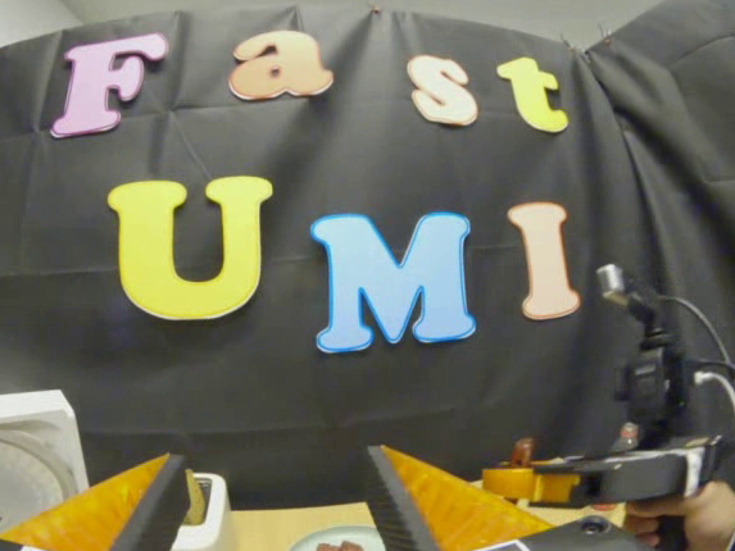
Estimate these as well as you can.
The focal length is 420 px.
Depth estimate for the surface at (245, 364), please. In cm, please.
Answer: The surface at (245, 364) sits about 76.0 cm away.
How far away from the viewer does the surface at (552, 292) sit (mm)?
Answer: It's roughly 909 mm from the lens.
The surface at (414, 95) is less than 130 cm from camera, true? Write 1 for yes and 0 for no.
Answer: 1
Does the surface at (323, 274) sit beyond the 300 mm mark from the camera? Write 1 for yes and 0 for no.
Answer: 1
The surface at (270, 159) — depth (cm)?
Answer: The surface at (270, 159) sits about 81.7 cm away.
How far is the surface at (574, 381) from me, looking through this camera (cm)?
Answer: Depth: 90.6 cm.
